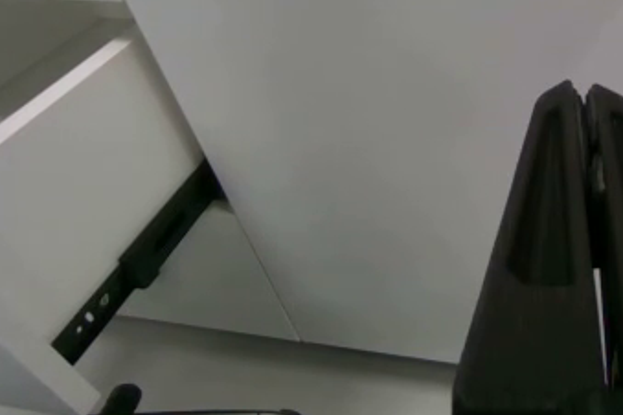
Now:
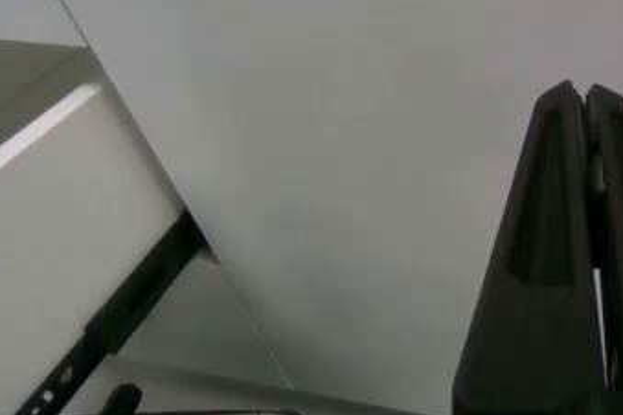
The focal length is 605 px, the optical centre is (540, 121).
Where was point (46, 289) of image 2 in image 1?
[87, 221]
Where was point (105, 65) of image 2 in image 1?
[137, 17]
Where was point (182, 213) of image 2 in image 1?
[202, 162]
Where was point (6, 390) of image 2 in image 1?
[56, 307]
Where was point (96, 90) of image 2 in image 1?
[126, 44]
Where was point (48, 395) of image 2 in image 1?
[89, 317]
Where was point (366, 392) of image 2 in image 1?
[369, 339]
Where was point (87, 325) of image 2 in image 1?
[120, 257]
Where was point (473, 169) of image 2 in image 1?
[468, 104]
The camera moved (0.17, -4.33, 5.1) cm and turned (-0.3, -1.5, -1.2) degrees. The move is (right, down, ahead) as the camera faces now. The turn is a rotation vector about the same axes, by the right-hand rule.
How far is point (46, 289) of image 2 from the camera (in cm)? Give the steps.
Same point in image 1: (87, 221)
Lens distortion: small
Corrected for the turn = (87, 221) rotated by (0.3, 1.5, 1.2) degrees = (110, 207)
Shift in y = 207 - 289 = -82 px
Pixels from centre = 207 - 121 = 86 px
Depth = (focal length × move down - pixels from centre × move ahead) / shift = (605 × (-4.33) - 86 × 5.1) / (-82) = (-2619.65 - 438.6) / (-82) = -3058.25 / (-82) = 37.3 cm
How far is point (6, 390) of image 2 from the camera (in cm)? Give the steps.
Same point in image 1: (56, 307)
Lens distortion: small
Corrected for the turn = (56, 307) rotated by (0.3, 1.5, 1.2) degrees = (79, 290)
Shift in y = 290 - 390 = -100 px
Pixels from centre = 290 - 121 = 169 px
Depth = (focal length × move down - pixels from centre × move ahead) / shift = (605 × (-4.33) - 169 × 5.1) / (-100) = (-2619.65 - 861.9) / (-100) = -3481.55 / (-100) = 34.8 cm
